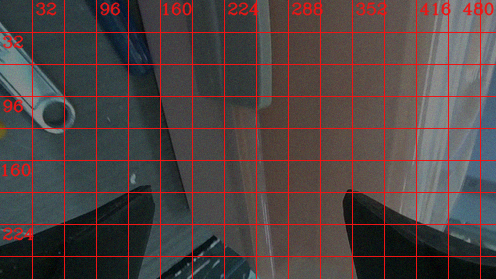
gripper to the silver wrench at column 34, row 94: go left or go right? Left
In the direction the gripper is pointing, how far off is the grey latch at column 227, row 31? 6.9 cm
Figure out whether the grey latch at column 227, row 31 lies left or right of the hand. Left
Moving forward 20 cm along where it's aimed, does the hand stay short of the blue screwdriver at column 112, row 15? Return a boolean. False
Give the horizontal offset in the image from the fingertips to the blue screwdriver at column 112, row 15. 9.4 cm to the left
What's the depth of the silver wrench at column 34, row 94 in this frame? 20.1 cm
